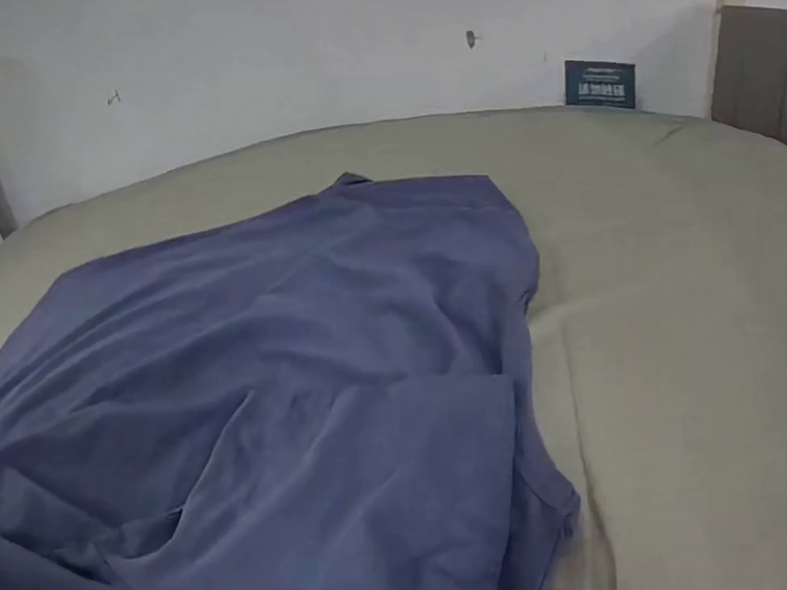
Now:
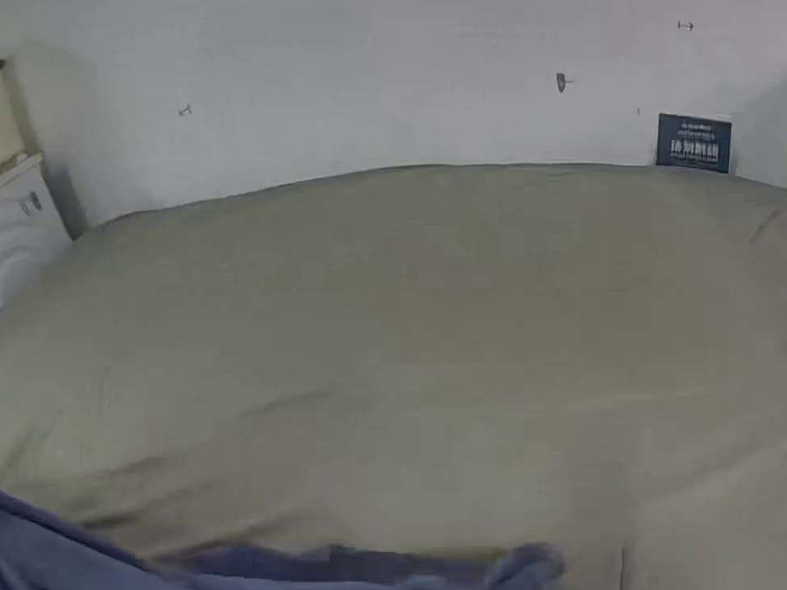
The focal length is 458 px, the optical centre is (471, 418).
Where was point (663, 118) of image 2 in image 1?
[569, 64]
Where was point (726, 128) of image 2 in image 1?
[629, 69]
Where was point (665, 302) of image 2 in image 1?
[576, 181]
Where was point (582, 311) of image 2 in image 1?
[499, 191]
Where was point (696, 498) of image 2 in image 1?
[626, 295]
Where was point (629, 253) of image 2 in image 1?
[540, 156]
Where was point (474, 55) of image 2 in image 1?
[386, 20]
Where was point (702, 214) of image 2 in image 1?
[608, 132]
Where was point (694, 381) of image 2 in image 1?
[610, 224]
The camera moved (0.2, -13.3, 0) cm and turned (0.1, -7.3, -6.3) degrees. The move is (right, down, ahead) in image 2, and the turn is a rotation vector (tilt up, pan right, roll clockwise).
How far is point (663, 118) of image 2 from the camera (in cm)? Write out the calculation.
Match in image 1: (569, 64)
Lens distortion: too large to triangulate
Depth by eye ≈ 81.8 cm
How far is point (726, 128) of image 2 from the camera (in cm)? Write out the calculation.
Match in image 1: (629, 69)
Lens distortion: too large to triangulate
Depth by eye ≈ 79.5 cm
